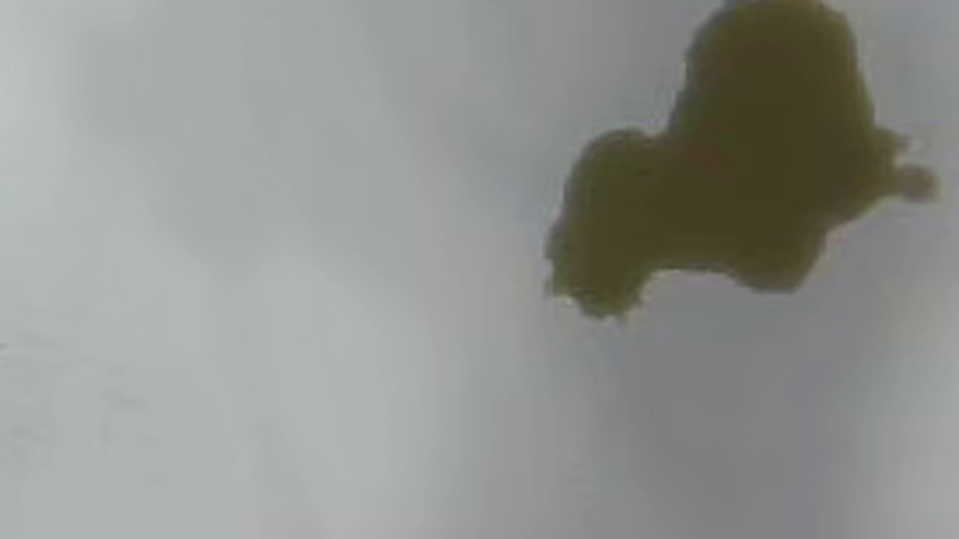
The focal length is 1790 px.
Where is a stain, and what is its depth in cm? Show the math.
Pixel: (771, 155)
Edges: (552, 283), (862, 79)
Size in pixels = √((862 − 552)² + (283 − 79)²) = 371 px
True size ≈ 6.7 cm
Depth = focal length × true size / size in pixels = 1790 × 6.7 / 371 = 32.3 cm
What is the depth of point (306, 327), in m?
0.380
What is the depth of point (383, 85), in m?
0.359
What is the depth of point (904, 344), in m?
0.303
